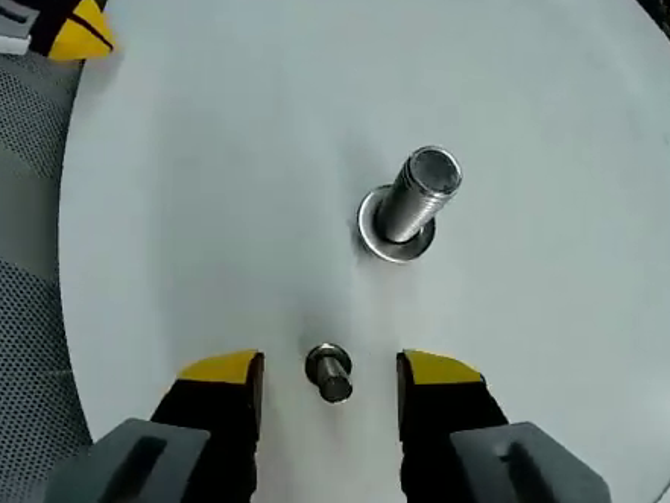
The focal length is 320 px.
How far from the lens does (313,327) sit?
14.8 cm

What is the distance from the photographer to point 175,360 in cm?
13.8

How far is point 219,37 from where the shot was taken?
0.19 metres

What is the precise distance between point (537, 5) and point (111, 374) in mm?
519

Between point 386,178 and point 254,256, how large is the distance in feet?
0.26

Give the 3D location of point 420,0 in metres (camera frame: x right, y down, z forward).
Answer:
(0.080, -0.217, 0.213)

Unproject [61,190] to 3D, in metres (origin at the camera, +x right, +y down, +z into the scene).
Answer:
(-0.178, -0.034, 0.151)

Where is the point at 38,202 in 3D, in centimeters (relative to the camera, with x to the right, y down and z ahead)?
(-20.4, -2.6, 14.9)

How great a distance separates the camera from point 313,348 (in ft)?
0.48

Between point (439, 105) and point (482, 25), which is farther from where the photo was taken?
point (482, 25)

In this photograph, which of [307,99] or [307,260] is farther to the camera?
[307,99]

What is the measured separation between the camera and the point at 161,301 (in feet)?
0.47

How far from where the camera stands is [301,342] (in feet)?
0.48

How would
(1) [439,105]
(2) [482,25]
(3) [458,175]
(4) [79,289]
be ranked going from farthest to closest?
(2) [482,25] > (1) [439,105] > (4) [79,289] > (3) [458,175]

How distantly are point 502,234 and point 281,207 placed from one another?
0.12m

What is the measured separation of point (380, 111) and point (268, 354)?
148 mm

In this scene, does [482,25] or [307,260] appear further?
[482,25]

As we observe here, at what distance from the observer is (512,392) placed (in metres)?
0.15

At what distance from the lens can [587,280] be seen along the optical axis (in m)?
0.16

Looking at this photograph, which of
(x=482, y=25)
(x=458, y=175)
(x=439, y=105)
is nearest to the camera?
(x=458, y=175)

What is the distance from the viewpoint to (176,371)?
5.40 inches

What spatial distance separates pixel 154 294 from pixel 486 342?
173 mm

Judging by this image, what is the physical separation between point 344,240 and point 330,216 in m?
0.01
